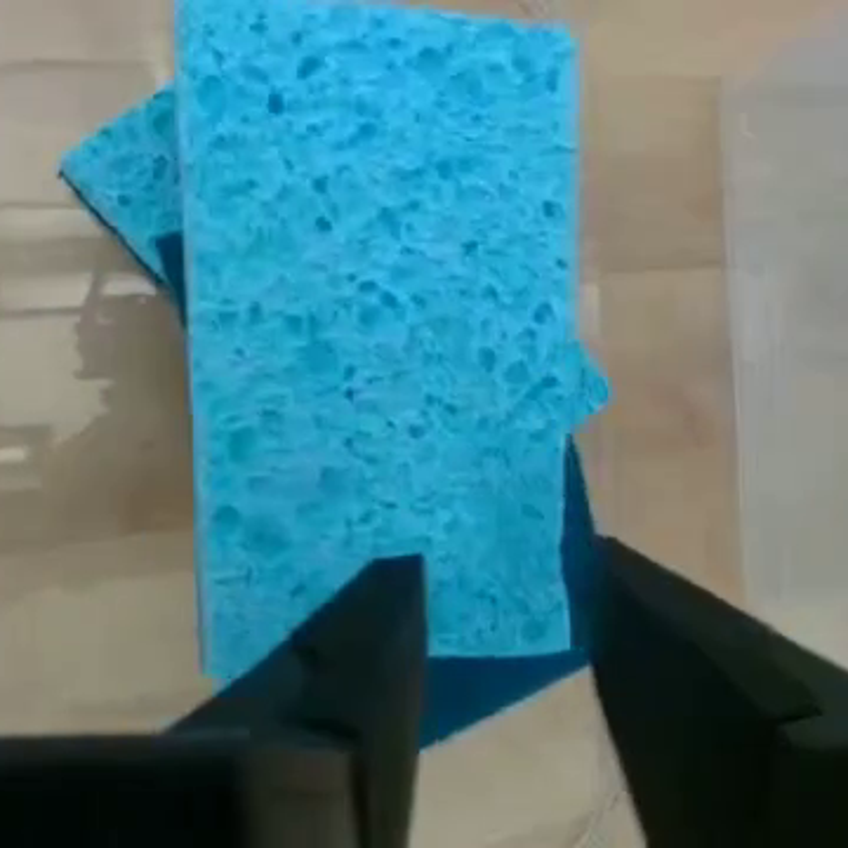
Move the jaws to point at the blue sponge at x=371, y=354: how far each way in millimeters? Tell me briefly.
17 mm left and 31 mm up in the gripper frame.

